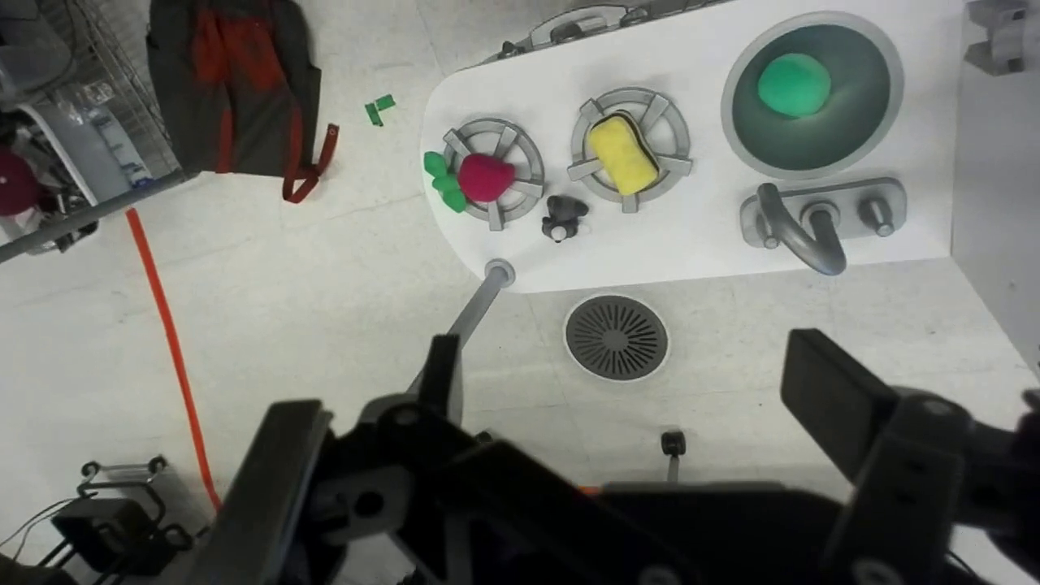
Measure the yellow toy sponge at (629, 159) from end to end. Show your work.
Actual size: about 8.6 cm
Opposite edges: (603, 119), (647, 188)
Size in the image = sqrt((647 - 603)^2 + (188 - 119)^2) = 82 px
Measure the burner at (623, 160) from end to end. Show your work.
Actual size: about 13.5 cm
Opposite edges: (601, 197), (663, 96)
Size in the image = sqrt((663 - 601)^2 + (197 - 96)^2) = 119 px
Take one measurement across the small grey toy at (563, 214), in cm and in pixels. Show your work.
Actual size: about 5.6 cm
Opposite edges: (551, 238), (572, 197)
Size in the image = sqrt((572 - 551)^2 + (238 - 197)^2) = 46 px
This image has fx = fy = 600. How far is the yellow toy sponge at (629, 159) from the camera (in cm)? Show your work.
Depth = focal length * actual size / size in the image = 600 * 8.6 / 82 = 62.9 cm
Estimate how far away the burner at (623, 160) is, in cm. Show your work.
Depth = focal length * actual size / size in the image = 600 * 13.5 / 119 = 68.1 cm
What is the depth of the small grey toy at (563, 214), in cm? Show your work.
Depth = focal length * actual size / size in the image = 600 * 5.6 / 46 = 73.0 cm
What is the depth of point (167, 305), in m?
1.774
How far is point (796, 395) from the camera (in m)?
0.158
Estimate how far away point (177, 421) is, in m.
2.043
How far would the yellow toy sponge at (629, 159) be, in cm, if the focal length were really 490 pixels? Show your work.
Depth = focal length * actual size / size in the image = 490 * 8.6 / 82 = 51.4 cm
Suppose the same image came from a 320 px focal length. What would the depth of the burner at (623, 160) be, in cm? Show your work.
Depth = focal length * actual size / size in the image = 320 * 13.5 / 119 = 36.3 cm
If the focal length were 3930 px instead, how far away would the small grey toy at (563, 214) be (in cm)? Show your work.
Depth = focal length * actual size / size in the image = 3930 * 5.6 / 46 = 478.4 cm
